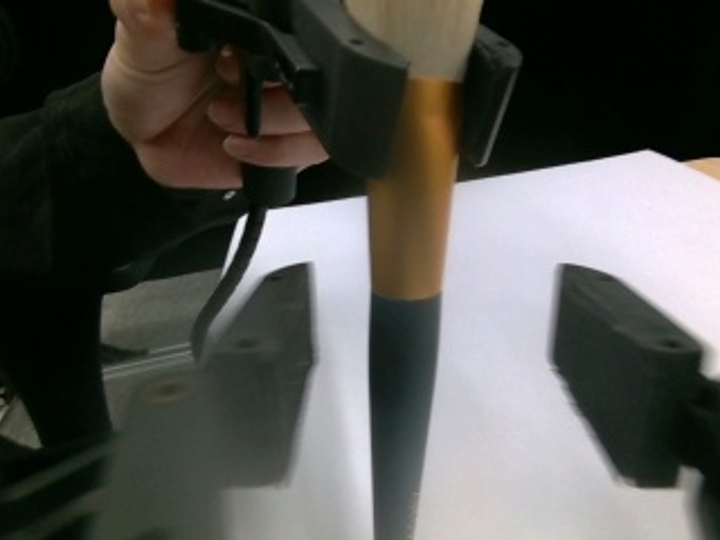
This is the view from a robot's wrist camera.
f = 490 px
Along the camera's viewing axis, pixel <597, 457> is 23 centimeters out.
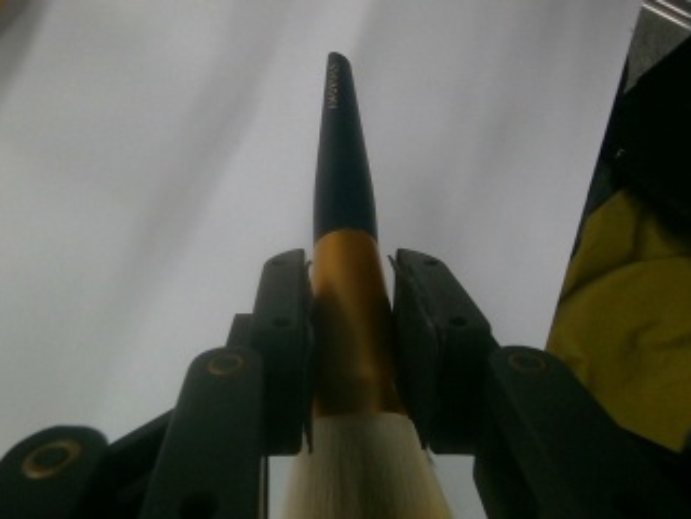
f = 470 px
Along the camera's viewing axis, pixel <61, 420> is 18 centimeters out.
